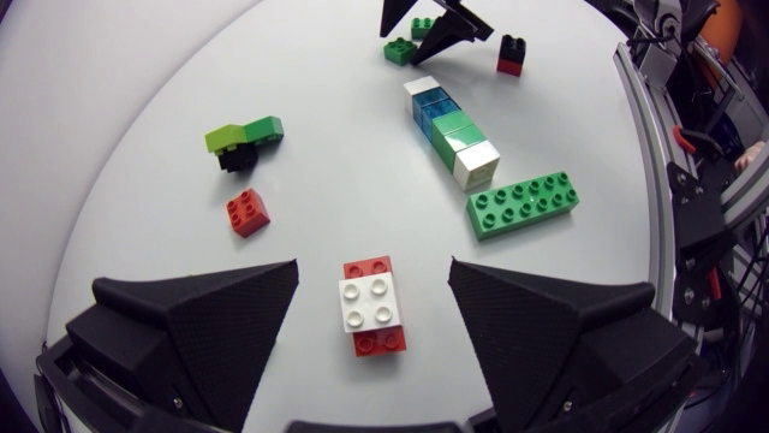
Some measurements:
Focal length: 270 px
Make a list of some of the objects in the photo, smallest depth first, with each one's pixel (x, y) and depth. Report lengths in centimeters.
white lego brick: [368, 303], 14.4 cm
red lego brick: [385, 340], 14.8 cm
red lego brick: [382, 264], 17.3 cm
small green lego brick: [512, 207], 18.6 cm
white lego brick: [477, 164], 19.4 cm
white blue green block: [457, 140], 20.7 cm
small green lego brick: [447, 147], 21.4 cm
red lego brick: [246, 212], 21.8 cm
small green lego brick: [218, 141], 22.6 cm
white lego brick: [425, 83], 24.6 cm
small green lego brick: [269, 129], 25.6 cm
red lego brick: [504, 65], 27.7 cm
small green lego brick: [399, 51], 30.0 cm
small green lego brick: [419, 28], 32.8 cm

